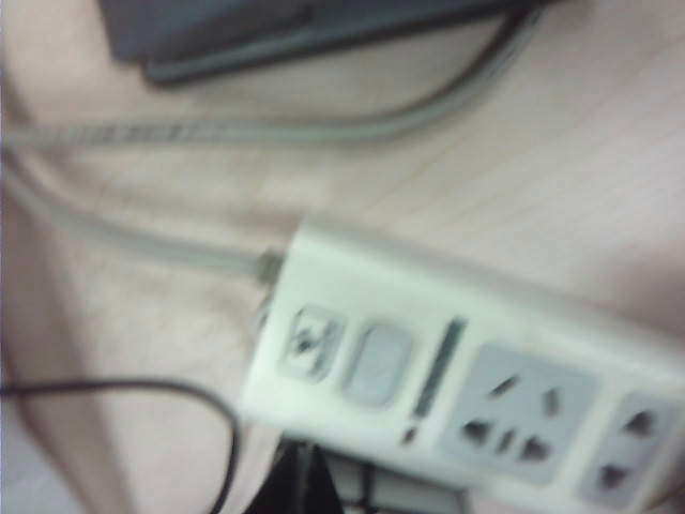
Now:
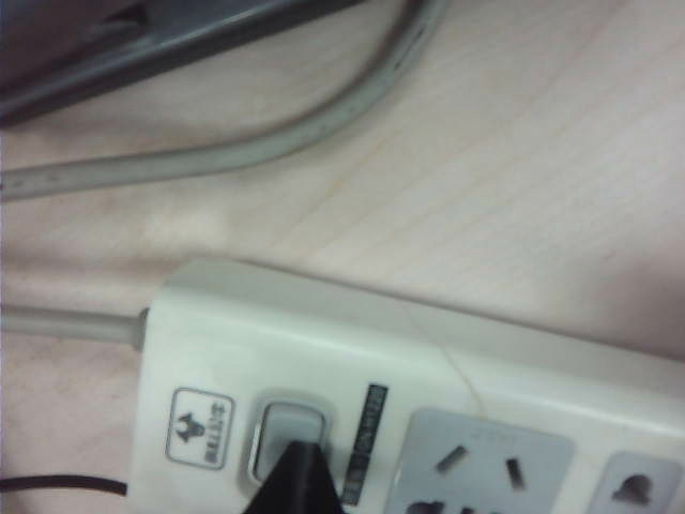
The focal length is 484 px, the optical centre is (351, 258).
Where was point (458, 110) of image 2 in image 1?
[530, 119]
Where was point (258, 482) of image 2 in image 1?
[350, 391]
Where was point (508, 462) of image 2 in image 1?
[548, 393]
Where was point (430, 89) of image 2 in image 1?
[511, 99]
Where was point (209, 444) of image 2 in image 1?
[318, 357]
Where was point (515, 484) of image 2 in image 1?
[551, 412]
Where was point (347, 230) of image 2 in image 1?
[426, 206]
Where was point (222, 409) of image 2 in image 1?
[333, 329]
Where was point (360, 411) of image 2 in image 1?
[440, 341]
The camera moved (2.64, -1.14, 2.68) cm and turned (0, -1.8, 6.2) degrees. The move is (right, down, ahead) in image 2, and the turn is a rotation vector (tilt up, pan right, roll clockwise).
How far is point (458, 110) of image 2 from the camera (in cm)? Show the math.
Same point in image 1: (530, 119)
Lens distortion: small
Without the rotation = (530, 119) rotated by (0, 1.8, -6.2) degrees = (531, 98)
Parallax in x = 531 − 458 = 73 px
Pixels from centre = 531 − 351 = 180 px
Depth = (focal length × move right − pixels from centre × move ahead) / parallax = (484 × 2.64 − 180 × 2.68) / 73 = (1277.76 − 482.4) / 73 = 795.36 / 73 = 10.9 cm
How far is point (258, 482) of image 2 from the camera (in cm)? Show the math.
Same point in image 1: (350, 391)
Lens distortion: small
Without the rotation = (350, 391) rotated by (0, 1.8, -6.2) degrees = (380, 390)
Parallax in x = 380 − 258 = 122 px
Pixels from centre = 380 − 351 = 29 px
Depth = (focal length × move right − pixels from centre × move ahead) / parallax = (484 × 2.64 − 29 × 2.68) / 122 = (1277.76 − 77.72) / 122 = 1200.04 / 122 = 9.8 cm
